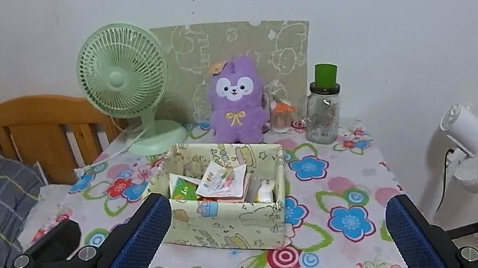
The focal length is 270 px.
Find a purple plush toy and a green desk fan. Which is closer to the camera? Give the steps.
Purple plush toy: pixel (235, 93), depth ≈ 64.2 cm
Green desk fan: pixel (121, 63), depth ≈ 47.1 cm
Comparison: 47.1 < 64.2
Answer: green desk fan
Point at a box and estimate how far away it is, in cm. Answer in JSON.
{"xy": [198, 222], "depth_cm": 33.5}
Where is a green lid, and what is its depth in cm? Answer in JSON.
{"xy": [324, 71], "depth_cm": 59.7}
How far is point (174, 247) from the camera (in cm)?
36.5
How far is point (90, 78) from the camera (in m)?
0.477
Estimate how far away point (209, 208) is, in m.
0.325
